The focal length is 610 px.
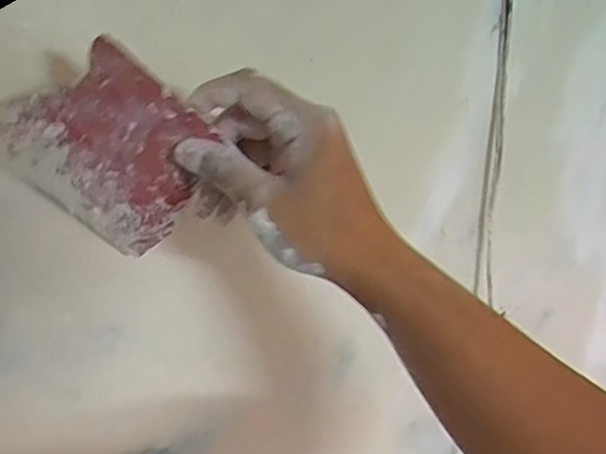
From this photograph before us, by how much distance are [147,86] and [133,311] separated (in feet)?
0.585

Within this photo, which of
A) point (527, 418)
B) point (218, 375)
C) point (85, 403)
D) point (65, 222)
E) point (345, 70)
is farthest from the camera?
point (345, 70)

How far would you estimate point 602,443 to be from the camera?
1.096ft

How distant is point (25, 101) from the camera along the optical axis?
31.7 centimetres

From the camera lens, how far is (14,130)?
0.330 metres

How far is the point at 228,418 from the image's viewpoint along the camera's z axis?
0.533 meters

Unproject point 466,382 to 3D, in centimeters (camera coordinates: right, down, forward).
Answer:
(8.8, 8.5, 34.0)

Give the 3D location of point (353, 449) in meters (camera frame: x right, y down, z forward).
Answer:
(0.052, 0.234, 0.648)

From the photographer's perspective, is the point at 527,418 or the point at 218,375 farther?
the point at 218,375

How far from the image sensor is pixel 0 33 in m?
0.325

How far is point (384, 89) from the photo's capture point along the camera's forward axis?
587 millimetres

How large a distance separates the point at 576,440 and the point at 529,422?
25 millimetres

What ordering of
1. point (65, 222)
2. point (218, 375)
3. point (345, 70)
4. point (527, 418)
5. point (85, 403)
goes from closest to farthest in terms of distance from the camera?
point (527, 418) < point (65, 222) < point (85, 403) < point (218, 375) < point (345, 70)

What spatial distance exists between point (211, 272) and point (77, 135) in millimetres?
158

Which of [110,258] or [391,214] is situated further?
[391,214]

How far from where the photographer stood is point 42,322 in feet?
1.294

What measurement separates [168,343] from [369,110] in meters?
0.302

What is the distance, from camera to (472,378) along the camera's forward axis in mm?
338

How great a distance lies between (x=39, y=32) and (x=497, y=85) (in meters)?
0.403

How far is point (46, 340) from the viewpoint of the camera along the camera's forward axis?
0.400 metres

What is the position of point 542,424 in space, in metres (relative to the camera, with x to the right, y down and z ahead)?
(0.127, 0.105, 0.335)

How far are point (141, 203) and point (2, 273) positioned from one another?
9.6 cm

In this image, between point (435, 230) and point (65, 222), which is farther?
point (435, 230)
